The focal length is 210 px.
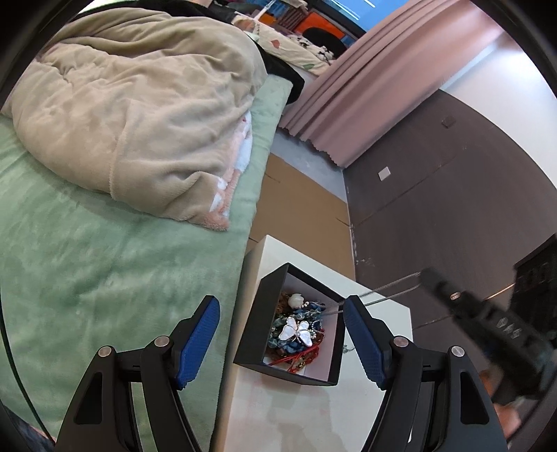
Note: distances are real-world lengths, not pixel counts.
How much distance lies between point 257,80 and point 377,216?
3.360ft

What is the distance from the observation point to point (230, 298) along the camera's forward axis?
24.9 centimetres

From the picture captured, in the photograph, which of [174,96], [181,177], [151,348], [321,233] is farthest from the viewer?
[321,233]

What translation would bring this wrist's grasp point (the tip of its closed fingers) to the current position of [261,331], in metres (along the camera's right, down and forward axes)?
(-0.017, 0.051, 0.059)

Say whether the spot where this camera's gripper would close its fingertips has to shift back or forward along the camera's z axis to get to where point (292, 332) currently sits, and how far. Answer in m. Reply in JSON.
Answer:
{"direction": "forward", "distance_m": 0.088}

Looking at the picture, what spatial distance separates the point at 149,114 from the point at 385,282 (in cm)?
109.3

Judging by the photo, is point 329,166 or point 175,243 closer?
point 175,243

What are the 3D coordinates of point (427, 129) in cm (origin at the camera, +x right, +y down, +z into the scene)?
(97.4, -74.2, 102.3)

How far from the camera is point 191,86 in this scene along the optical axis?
27.5 cm

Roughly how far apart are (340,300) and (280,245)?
0.399ft

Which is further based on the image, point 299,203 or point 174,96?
point 299,203

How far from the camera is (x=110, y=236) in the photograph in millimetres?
182

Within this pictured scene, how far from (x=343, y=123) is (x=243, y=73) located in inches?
48.34

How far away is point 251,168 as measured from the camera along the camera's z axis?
1.279 feet

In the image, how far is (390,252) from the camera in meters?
1.012

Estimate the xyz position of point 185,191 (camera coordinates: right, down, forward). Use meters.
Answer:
(-0.115, -0.062, 0.238)

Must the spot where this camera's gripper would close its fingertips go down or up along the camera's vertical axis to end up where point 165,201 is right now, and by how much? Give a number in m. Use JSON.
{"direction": "up", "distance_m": 0.080}

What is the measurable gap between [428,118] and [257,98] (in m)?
1.249

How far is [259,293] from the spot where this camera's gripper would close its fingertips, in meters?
0.121

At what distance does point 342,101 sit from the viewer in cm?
121.4

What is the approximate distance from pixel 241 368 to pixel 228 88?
494mm

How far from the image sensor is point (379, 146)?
4.693 ft

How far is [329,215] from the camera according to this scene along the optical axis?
129.4 cm

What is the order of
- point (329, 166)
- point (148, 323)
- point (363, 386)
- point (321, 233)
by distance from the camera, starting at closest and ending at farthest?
1. point (148, 323)
2. point (363, 386)
3. point (321, 233)
4. point (329, 166)

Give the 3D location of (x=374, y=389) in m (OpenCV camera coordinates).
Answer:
(0.170, 0.268, 0.292)

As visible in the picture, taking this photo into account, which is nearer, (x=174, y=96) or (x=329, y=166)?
(x=174, y=96)

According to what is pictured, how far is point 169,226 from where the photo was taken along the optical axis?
0.236 meters
